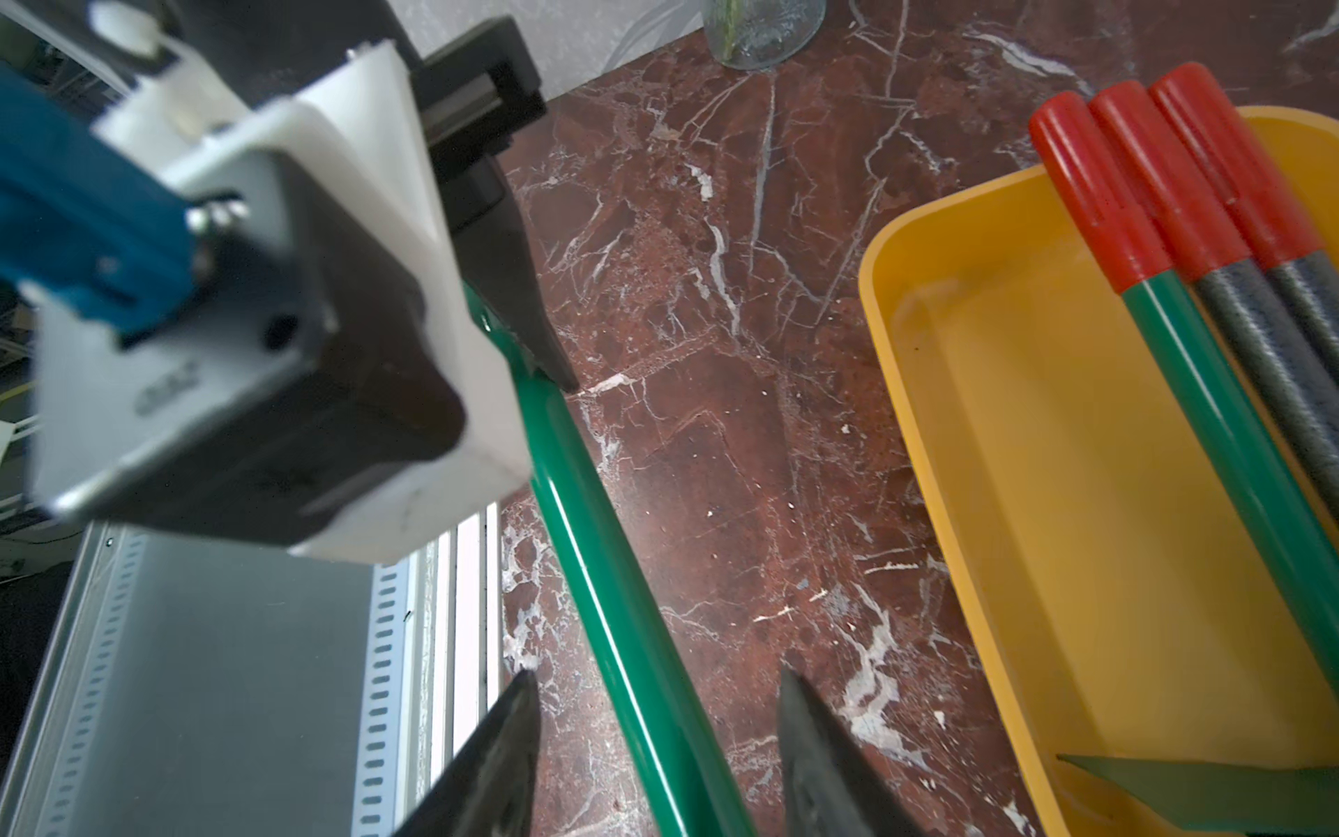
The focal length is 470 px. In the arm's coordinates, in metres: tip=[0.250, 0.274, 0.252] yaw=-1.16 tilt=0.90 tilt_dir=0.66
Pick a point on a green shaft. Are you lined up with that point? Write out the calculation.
Green shaft: pixel (694, 797)
Going straight down, the gripper lands at: (696, 676)
Gap right in the picture ≈ -0.001 m
Gap up in the picture ≈ -0.024 m
Picture right, in the arm's axes = (cos(yaw), sin(yaw)) = (cos(-1.16), sin(-1.16)) = (0.399, -0.917)
Picture up, in the arm's axes = (-sin(yaw), cos(yaw)) = (0.917, 0.399)
Move = gap right * picture right + gap up * picture up = -0.001 * (0.399, -0.917) + (-0.024) * (0.917, 0.399) = (-0.022, -0.009) m
Goal = tip + move = (0.250, 0.274) + (-0.022, -0.009) = (0.228, 0.265) m
Length of the move = sqrt((-0.022)^2 + (-0.009)^2) = 0.024 m
Lined up (within 0.02 m)? 0.024 >= 0.02, so no
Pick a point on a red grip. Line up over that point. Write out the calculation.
Red grip: pixel (1085, 172)
Going straight down, the gripper lands at: (696, 676)
Gap right in the picture ≈ 0.198 m
Gap up in the picture ≈ 0.230 m
Picture right, in the arm's axes = (cos(yaw), sin(yaw)) = (cos(-1.16), sin(-1.16)) = (0.399, -0.917)
Picture up, in the arm's axes = (-sin(yaw), cos(yaw)) = (0.917, 0.399)
Move = gap right * picture right + gap up * picture up = 0.198 * (0.399, -0.917) + 0.230 * (0.917, 0.399) = (0.290, -0.090) m
Goal = tip + move = (0.250, 0.274) + (0.290, -0.090) = (0.540, 0.184) m
Length of the move = sqrt(0.290^2 + (-0.090)^2) = 0.304 m
Already lined up (within 0.02 m)? 0.304 >= 0.02, so no
